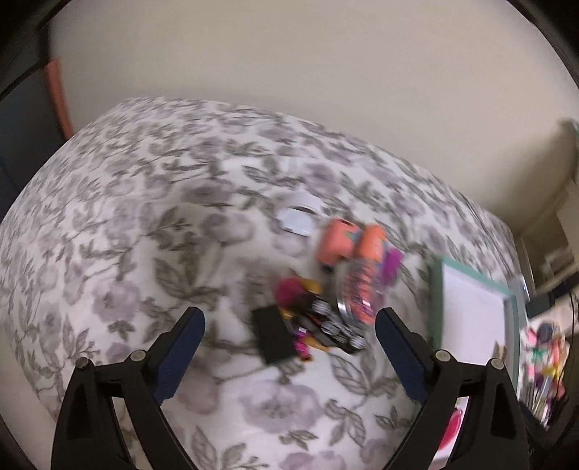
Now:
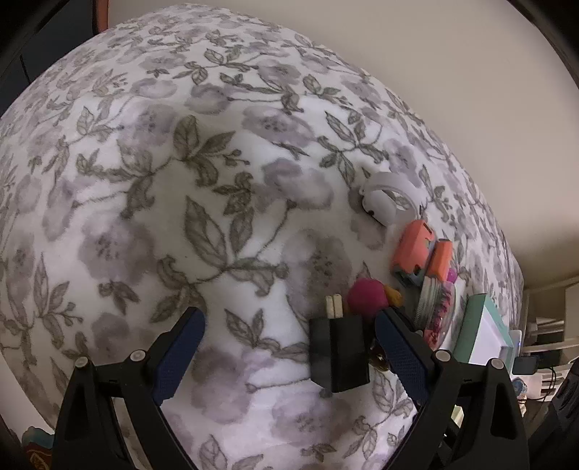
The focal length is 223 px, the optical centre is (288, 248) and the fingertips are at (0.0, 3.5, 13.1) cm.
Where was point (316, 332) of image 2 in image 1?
[259, 329]
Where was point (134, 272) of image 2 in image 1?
[129, 312]
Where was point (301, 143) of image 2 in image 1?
[225, 198]
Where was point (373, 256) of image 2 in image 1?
[298, 261]
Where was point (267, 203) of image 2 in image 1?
[207, 248]
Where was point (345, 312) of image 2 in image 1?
[278, 309]
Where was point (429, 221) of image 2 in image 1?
[356, 216]
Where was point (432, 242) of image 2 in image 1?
[356, 232]
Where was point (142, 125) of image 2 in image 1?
[117, 217]
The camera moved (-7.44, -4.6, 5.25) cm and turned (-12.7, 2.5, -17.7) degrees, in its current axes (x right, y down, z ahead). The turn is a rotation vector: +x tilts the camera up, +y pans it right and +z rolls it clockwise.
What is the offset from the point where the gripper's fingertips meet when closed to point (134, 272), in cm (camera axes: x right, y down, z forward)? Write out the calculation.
Match in image 1: (129, 312)
Lens distortion: significant, but it mostly cancels in the depth
Corrected for the turn = (129, 312) rotated by (12.7, -2.5, 17.7) degrees = (112, 210)
Disparity in y = 210 − 272 = -62 px
Pixels from centre = 210 − 248 = -38 px
Depth = (focal length × move down − pixels from centre × move ahead) / disparity = (223 × (-4.6) − (-38) × 5.25) / (-62) = (-1025.8 − (-199.5)) / (-62) = -826.3 / (-62) = 13.3 cm
Right of the camera ≈ -11.1 cm
Down from the camera ≈ 1.7 cm
From the fingertips = (right, down, depth) − fingertips = (-11.1, 1.7, 13.3) − (0.0, 3.5, 13.1) = (-11.1, -1.8, 0.2) cm
Between the fingers? no
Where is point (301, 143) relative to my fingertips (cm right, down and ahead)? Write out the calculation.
Match in image 1: (225, 198)
Lens distortion: too large to triangulate
Depth ≈ 20.4 cm
Right of the camera ≈ 1.3 cm
Down from the camera ≈ -10.5 cm
From the fingertips = (right, down, depth) − fingertips = (1.3, -10.5, 20.4) − (0.0, 3.5, 13.1) = (1.3, -14.0, 7.3) cm
Between the fingers? no
